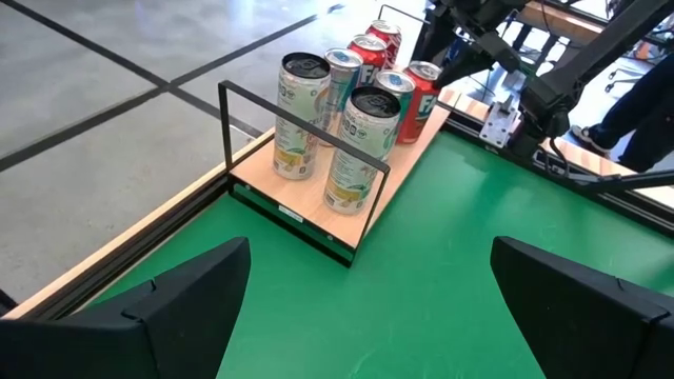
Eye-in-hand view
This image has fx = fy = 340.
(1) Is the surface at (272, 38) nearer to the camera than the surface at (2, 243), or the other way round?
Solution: The surface at (2, 243)
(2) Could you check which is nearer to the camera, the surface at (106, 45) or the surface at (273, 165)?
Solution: The surface at (273, 165)
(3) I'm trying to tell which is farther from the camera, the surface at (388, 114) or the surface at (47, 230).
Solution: The surface at (47, 230)
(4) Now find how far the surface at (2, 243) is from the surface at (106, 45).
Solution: Around 6 ft
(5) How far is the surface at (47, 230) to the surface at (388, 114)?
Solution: Around 5 ft
